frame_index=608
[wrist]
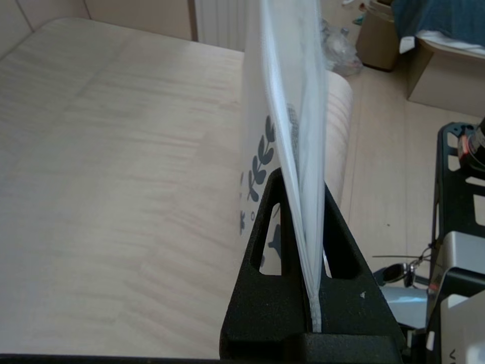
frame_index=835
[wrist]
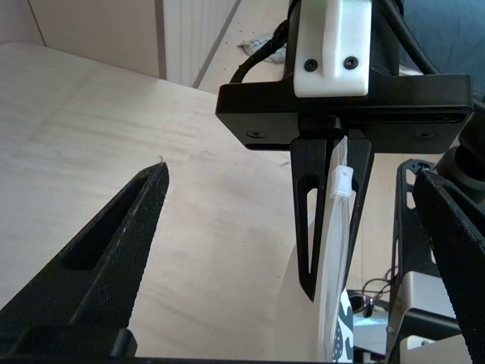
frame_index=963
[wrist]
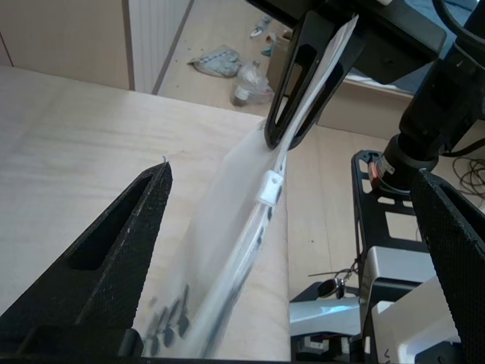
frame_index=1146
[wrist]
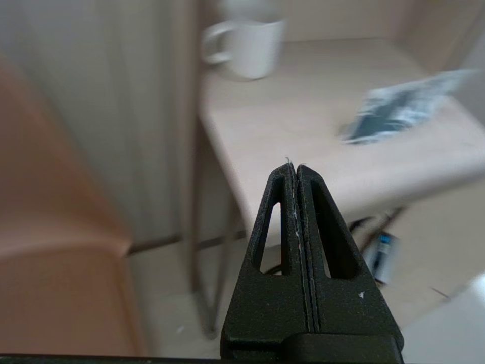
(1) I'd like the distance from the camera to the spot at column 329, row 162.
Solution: 0.448 m
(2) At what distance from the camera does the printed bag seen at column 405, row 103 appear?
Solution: 0.456 m
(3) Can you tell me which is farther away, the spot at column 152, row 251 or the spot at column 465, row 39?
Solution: The spot at column 152, row 251
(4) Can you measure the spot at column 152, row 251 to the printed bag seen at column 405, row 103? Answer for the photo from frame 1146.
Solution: 0.864 m
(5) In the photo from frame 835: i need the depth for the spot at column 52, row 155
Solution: 0.285 m
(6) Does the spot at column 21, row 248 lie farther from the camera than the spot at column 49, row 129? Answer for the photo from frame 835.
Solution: No
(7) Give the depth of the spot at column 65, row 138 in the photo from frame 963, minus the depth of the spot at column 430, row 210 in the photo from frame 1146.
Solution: -1.016 m
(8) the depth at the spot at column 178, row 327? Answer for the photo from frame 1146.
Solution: 1.006 m
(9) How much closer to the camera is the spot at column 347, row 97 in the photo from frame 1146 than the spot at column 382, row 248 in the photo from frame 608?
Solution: 0.493 m
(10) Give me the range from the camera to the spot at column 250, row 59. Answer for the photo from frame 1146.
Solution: 0.500 m
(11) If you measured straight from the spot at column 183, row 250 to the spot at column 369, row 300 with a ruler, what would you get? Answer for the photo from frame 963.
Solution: 0.311 m
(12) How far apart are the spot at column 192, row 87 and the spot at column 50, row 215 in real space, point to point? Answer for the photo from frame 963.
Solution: 1.451 m
